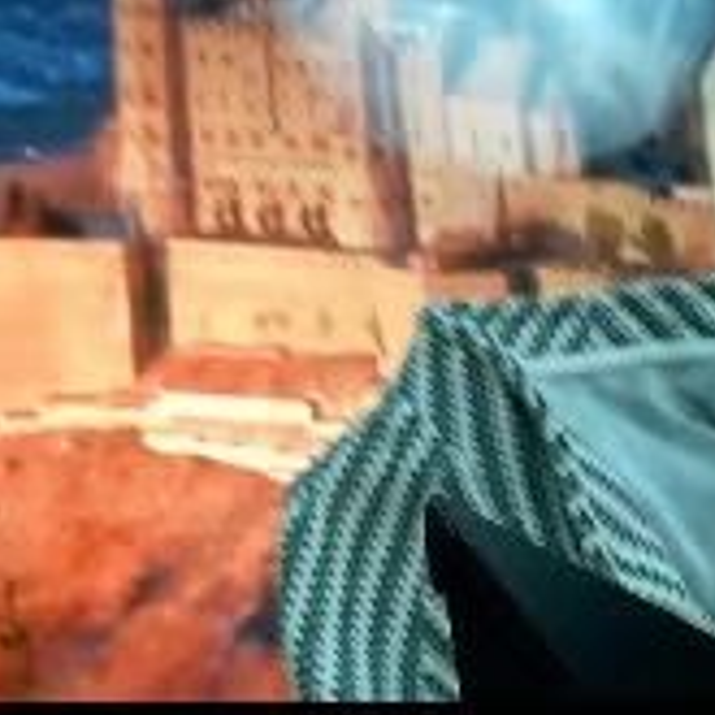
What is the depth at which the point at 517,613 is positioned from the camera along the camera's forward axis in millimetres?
129

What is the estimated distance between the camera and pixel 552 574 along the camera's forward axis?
13.2 cm

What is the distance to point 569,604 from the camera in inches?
4.84

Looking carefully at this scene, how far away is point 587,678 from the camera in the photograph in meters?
0.11

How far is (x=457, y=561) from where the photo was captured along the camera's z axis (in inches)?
5.93

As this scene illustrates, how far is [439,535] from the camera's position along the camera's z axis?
15.9cm

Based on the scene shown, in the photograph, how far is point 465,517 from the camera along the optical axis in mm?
154
